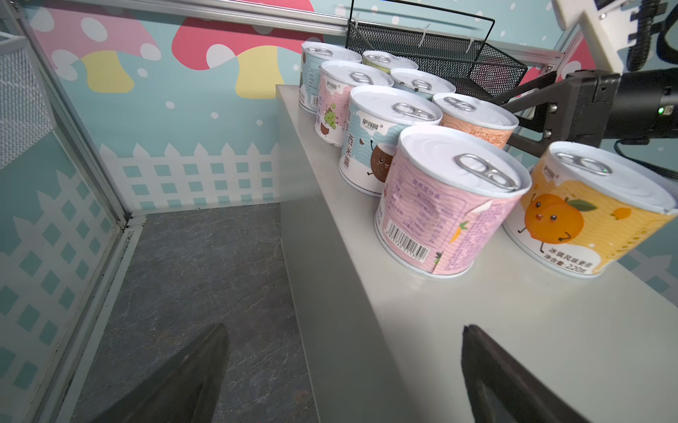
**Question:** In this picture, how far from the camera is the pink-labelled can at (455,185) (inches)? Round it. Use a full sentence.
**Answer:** From where the picture was taken, the pink-labelled can at (455,185) is about 4 in away.

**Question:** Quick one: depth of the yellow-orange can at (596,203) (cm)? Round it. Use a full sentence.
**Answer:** The yellow-orange can at (596,203) appears at a camera distance of 14 cm.

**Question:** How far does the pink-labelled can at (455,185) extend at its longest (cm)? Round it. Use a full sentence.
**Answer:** The real-world length of the pink-labelled can at (455,185) comes to approximately 10 cm.

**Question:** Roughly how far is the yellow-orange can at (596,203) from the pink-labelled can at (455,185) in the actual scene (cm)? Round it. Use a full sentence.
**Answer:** A string stretched from the yellow-orange can at (596,203) to the pink-labelled can at (455,185) would measure 10 cm.

